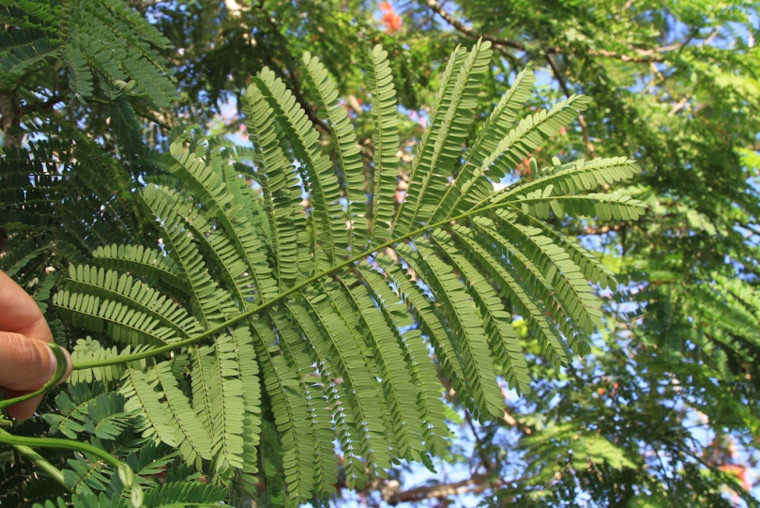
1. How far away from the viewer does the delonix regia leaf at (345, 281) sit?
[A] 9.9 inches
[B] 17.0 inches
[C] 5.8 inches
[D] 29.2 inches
[B]
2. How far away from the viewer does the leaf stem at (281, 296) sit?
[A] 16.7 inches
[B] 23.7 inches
[A]
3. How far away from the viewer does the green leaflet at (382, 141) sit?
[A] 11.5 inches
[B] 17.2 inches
[B]
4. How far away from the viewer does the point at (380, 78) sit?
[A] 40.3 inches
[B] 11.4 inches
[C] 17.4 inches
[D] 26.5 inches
[C]
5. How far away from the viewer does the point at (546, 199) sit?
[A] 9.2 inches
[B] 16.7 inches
[B]
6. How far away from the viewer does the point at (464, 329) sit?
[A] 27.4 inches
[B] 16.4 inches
[B]
